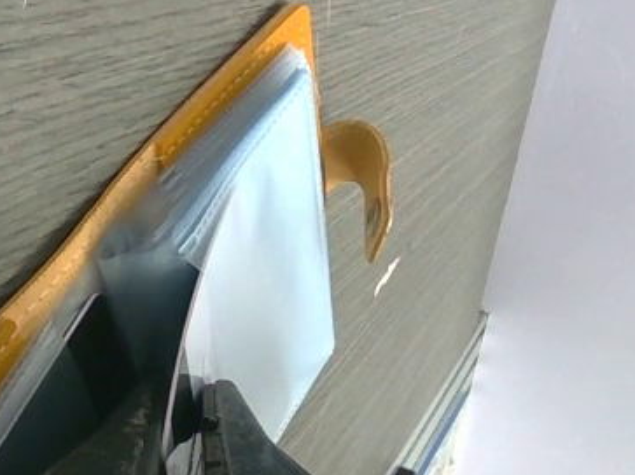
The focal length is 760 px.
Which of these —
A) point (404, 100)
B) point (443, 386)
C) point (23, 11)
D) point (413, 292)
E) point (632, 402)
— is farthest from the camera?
point (632, 402)

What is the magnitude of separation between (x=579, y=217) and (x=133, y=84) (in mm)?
513

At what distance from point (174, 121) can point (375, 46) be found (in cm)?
10.9

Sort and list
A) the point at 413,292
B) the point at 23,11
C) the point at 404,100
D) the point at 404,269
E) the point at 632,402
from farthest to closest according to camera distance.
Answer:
the point at 632,402
the point at 413,292
the point at 404,269
the point at 404,100
the point at 23,11

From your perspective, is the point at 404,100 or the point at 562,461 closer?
the point at 404,100

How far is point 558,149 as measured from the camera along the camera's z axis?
578 millimetres

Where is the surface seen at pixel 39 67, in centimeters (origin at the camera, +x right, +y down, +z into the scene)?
(-4.0, -2.4, 10.5)

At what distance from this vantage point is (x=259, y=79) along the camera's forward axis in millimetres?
160

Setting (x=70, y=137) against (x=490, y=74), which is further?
(x=490, y=74)

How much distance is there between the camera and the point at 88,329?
0.121 metres

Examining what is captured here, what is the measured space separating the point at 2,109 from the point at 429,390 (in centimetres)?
43.4

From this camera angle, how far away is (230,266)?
6.02 inches

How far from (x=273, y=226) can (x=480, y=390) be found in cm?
54.7

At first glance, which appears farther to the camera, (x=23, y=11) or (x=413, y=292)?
(x=413, y=292)

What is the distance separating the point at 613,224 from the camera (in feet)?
1.920

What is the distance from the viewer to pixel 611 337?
61.5 cm

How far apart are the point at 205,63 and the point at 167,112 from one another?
0.048ft

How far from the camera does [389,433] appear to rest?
419 millimetres

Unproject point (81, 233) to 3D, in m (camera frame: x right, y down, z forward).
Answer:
(-0.039, -0.001, 0.119)

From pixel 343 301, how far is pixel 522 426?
0.457 m

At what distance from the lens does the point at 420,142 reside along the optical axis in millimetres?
312

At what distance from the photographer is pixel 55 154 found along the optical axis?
11.2 centimetres

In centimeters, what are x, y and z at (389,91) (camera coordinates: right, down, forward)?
(2.2, -4.7, 25.7)
